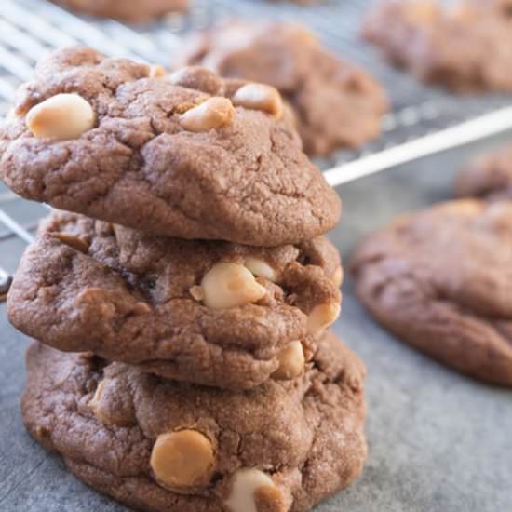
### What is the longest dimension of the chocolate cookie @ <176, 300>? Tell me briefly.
Around 56 mm long.

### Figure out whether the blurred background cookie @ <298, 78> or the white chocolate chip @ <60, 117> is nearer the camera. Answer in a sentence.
I'd say the white chocolate chip.

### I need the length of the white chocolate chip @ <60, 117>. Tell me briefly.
Looks like 11 mm.

